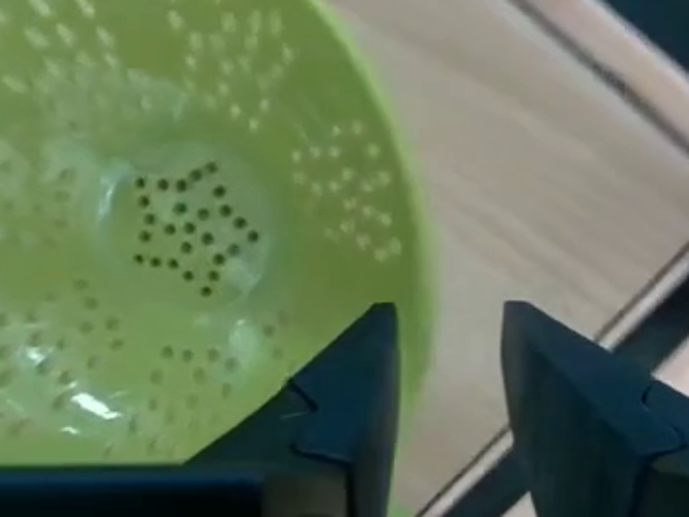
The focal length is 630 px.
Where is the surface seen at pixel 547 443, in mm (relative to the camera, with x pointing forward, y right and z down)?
(84, 27, 25)

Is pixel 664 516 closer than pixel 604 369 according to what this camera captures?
Yes

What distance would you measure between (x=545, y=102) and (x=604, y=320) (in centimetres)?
6.3

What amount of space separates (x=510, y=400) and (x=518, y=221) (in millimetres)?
86

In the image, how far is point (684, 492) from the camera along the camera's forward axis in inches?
2.08

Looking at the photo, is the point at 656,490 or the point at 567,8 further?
the point at 567,8

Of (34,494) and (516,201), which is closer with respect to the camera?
(34,494)

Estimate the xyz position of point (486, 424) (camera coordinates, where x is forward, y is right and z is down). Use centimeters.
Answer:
(18.7, 4.3, 4.9)

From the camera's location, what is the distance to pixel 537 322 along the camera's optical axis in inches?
3.73

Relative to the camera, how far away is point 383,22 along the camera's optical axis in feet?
0.57

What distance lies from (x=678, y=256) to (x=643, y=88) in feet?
0.15

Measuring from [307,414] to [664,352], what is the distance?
10.4cm

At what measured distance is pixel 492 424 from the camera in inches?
7.35

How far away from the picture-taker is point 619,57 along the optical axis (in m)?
0.16

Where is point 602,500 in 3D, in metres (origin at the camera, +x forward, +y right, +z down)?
(0.068, 0.028, 0.027)

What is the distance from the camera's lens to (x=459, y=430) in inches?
7.45

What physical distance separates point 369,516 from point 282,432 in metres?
0.02

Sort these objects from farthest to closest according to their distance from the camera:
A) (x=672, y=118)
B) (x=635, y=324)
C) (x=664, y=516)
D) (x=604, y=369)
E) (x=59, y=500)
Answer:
(x=672, y=118)
(x=635, y=324)
(x=604, y=369)
(x=664, y=516)
(x=59, y=500)

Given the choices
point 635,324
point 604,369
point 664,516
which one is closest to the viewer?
point 664,516

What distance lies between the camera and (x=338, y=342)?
89mm

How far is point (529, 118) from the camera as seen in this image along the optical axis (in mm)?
171

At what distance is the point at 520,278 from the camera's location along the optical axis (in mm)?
179
